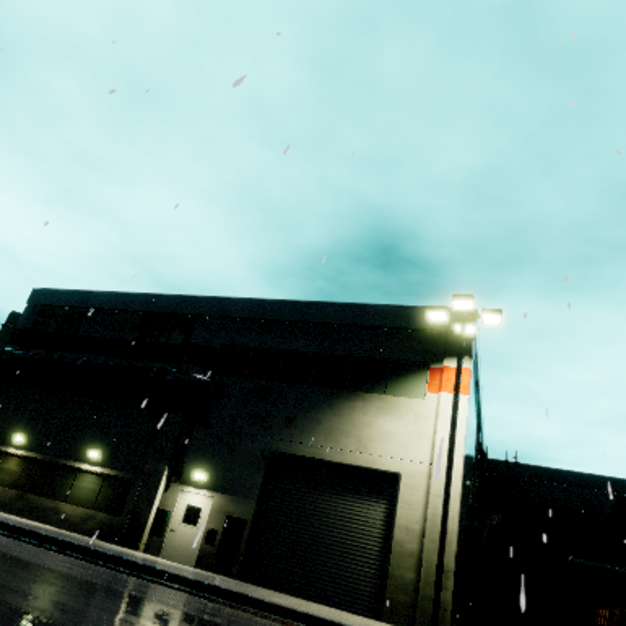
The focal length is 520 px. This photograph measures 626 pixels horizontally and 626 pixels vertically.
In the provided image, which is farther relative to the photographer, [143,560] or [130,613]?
[143,560]

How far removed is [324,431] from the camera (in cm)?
1959

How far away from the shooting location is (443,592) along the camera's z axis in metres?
15.9

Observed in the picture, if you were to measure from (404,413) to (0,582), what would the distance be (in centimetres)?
1449

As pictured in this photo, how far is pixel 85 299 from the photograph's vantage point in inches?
1038

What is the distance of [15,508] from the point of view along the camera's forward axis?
21.8m

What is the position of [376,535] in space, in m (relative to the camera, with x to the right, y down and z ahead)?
(2.09, 7.56, 17.63)

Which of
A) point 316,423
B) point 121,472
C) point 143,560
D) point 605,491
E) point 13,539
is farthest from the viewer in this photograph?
point 605,491

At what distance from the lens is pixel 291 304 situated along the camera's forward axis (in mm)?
22526

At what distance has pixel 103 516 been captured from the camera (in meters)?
20.4

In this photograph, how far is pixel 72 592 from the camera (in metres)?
7.33

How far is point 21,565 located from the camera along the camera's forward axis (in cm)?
880

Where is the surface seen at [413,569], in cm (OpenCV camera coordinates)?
(312, 815, 1657)

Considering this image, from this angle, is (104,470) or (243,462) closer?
(243,462)

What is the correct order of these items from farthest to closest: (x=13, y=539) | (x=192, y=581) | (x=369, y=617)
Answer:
1. (x=369, y=617)
2. (x=13, y=539)
3. (x=192, y=581)

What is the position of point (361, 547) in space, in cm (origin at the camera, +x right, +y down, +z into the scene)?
(159, 793, 1758)

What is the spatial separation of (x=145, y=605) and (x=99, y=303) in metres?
20.4

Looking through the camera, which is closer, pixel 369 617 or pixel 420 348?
pixel 369 617

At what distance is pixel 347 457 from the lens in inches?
743

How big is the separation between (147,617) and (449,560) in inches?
464

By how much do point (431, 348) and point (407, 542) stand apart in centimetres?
688

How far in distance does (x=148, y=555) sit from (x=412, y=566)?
352 inches

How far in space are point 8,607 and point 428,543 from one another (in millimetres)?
13862
